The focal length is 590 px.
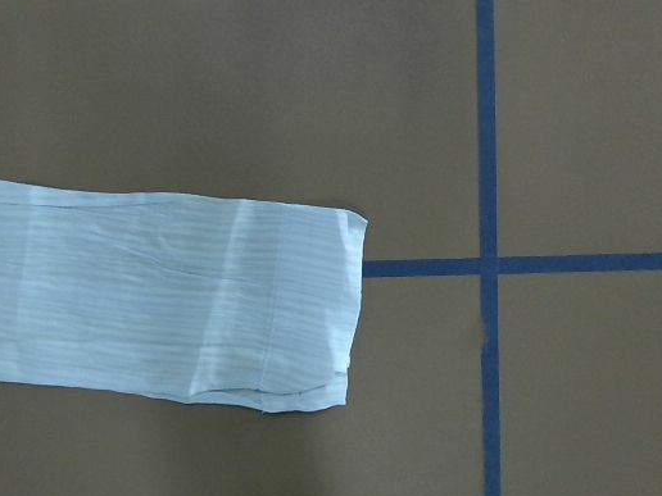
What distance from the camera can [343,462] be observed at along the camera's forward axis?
34.6 centimetres

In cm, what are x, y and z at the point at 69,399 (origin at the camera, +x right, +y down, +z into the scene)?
(-15.7, 9.1, 34.8)

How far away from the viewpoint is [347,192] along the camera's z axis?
0.345 m

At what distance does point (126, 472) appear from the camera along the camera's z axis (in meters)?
0.348

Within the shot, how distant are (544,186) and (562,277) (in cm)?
5.3

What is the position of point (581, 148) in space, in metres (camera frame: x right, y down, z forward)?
(0.141, -0.056, 0.343)

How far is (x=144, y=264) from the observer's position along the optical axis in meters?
0.345

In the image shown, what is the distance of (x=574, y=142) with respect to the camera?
343 mm

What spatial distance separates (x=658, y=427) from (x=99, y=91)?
14.85 inches

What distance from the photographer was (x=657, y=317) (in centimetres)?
34.3

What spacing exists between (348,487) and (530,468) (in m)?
0.106

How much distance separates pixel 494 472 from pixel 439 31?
255 mm

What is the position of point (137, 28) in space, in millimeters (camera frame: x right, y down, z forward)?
(-113, -128, 345)

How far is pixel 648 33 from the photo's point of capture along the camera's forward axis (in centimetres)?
34.2

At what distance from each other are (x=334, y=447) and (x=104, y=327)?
0.153 m

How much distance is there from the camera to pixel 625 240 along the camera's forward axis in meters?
0.343

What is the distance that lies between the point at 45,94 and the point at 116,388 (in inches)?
7.08

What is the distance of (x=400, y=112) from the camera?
34.4 centimetres
